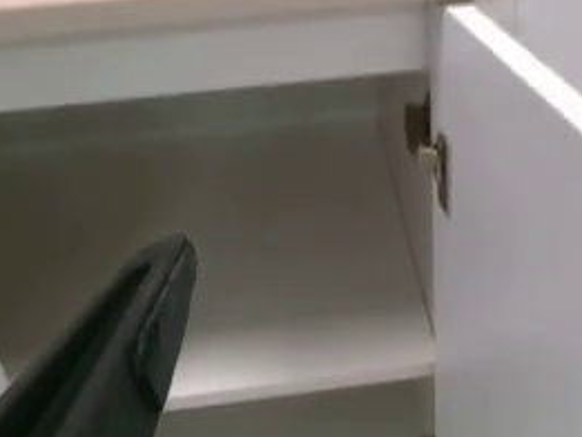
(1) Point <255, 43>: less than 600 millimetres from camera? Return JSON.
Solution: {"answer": true}
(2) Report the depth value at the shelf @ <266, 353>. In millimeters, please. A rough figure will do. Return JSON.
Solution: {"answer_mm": 693}
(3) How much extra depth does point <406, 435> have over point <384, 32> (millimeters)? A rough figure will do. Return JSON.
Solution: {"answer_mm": 434}
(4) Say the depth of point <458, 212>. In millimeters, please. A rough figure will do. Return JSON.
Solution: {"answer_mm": 493}
